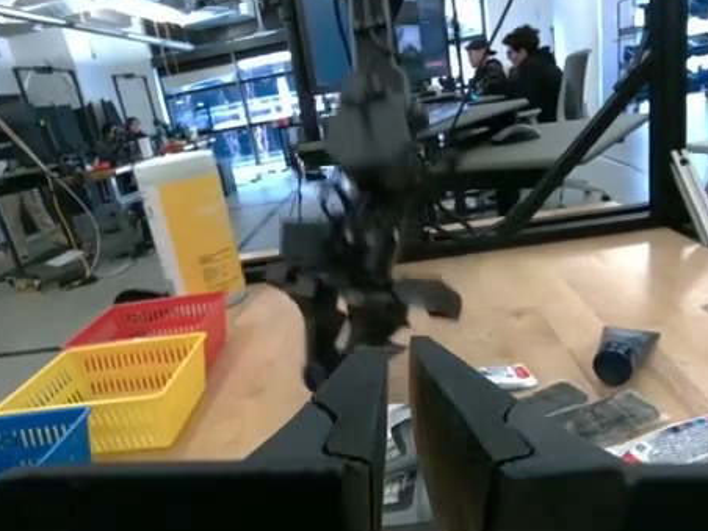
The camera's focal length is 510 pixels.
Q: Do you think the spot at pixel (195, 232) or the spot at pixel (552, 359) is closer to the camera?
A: the spot at pixel (552, 359)
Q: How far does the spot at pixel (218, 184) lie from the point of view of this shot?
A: about 0.691 meters
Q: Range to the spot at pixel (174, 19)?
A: about 4.457 meters
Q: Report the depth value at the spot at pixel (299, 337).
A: about 0.567 meters
